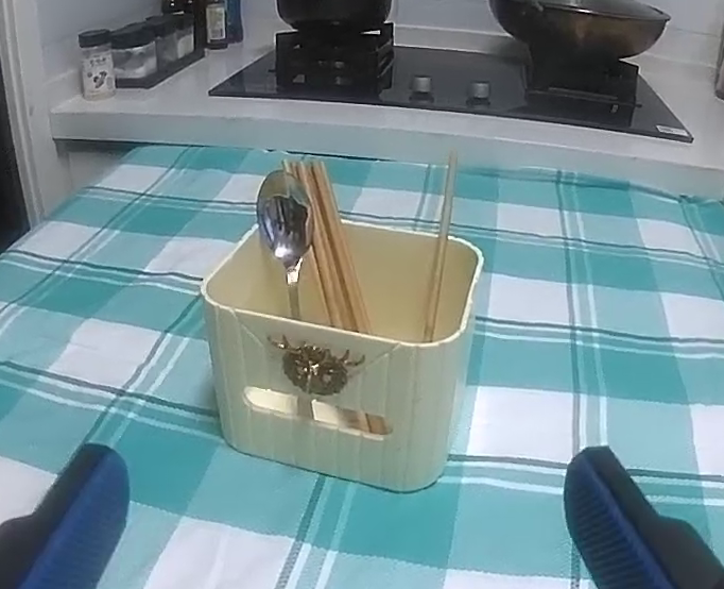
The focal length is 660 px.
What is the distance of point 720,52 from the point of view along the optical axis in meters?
1.173

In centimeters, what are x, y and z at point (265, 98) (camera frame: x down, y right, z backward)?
(-30.0, -14.7, -96.4)

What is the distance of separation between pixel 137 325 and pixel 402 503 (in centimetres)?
29.4

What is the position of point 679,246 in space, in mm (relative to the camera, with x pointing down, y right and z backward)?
(-55, 381, -714)

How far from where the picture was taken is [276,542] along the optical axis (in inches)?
14.94

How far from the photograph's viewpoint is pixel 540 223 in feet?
2.448

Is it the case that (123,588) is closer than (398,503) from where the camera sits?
Yes

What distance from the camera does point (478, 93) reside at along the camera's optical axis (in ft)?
3.092

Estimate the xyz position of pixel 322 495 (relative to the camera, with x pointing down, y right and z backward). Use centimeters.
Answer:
(13.2, -2.6, -41.3)

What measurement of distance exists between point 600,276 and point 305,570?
0.442 metres

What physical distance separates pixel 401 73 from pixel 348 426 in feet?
2.728

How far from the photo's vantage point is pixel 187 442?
0.447m

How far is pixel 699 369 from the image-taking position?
1.708ft

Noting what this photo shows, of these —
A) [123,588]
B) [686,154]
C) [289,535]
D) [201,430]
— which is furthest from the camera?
[686,154]

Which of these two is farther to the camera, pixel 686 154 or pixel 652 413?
pixel 686 154

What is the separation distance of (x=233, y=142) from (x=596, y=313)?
0.568 m

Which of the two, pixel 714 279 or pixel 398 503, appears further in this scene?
pixel 714 279

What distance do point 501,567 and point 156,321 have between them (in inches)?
14.41

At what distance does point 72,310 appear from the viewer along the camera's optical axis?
579 mm

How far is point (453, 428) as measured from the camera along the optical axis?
42.7cm

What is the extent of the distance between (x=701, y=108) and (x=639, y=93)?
12.3cm

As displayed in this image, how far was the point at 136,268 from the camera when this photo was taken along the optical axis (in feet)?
2.122

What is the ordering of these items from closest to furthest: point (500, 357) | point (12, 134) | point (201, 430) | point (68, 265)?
point (201, 430), point (500, 357), point (68, 265), point (12, 134)
